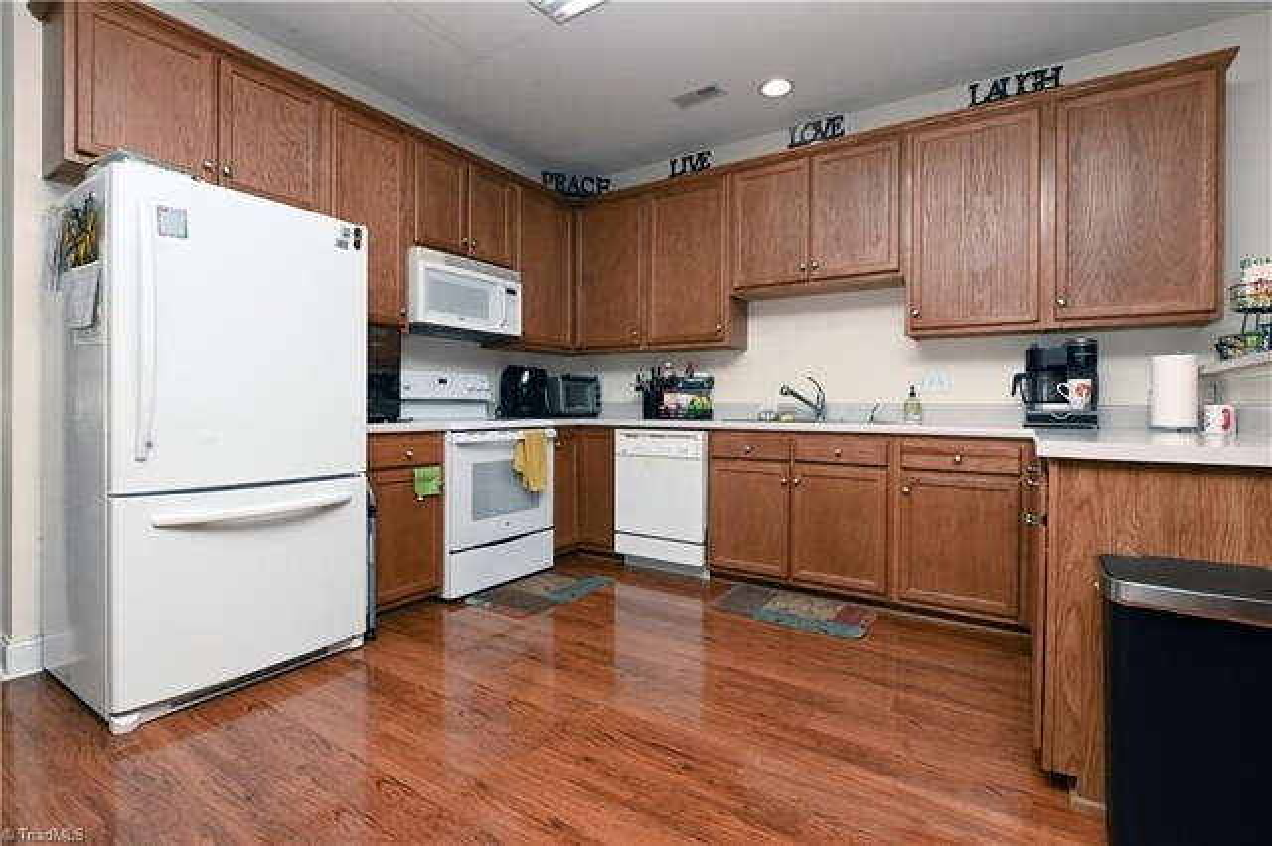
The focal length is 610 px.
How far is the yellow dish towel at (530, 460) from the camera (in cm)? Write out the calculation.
Edge pixels: (533, 429), (533, 491)
Real size ≈ 34.1 cm
Size in pixels = 491 − 429 = 62 px
Distance from the camera = focal length × real size ÷ size in pixels = 610 × 34.1 ÷ 62 = 335.5 cm
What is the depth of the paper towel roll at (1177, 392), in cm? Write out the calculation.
Edge pixels: (1174, 354), (1174, 430)
Real size ≈ 27.7 cm
Size in pixels = 430 − 354 = 76 px
Distance from the camera = focal length × real size ÷ size in pixels = 610 × 27.7 ÷ 76 = 222.3 cm
